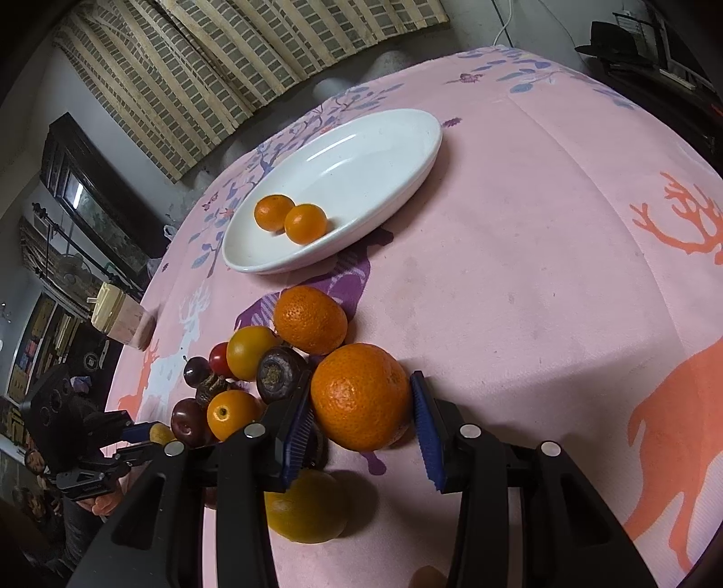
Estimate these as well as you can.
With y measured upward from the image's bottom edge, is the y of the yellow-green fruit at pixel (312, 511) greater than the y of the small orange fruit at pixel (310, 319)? no
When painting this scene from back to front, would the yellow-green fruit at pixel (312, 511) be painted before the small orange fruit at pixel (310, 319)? no
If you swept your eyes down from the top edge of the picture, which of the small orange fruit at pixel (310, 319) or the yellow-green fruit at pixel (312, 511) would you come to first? the small orange fruit
